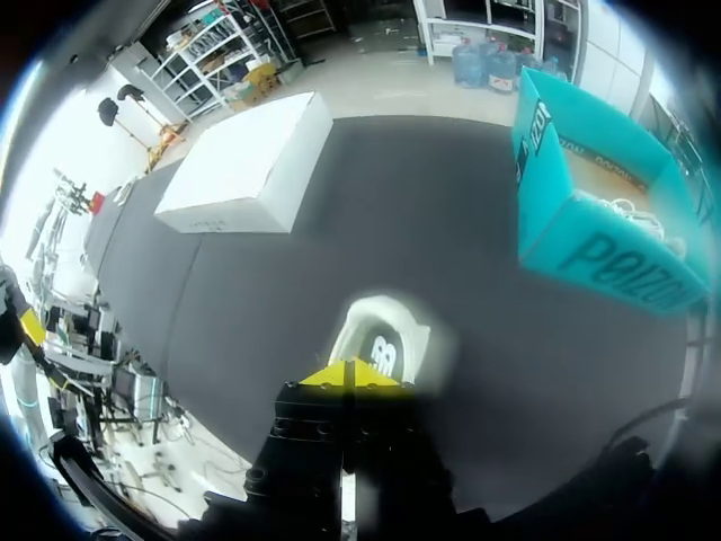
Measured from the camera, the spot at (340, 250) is 344 mm away.
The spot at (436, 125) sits 374 mm from the camera.
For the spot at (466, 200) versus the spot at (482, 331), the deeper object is the spot at (466, 200).
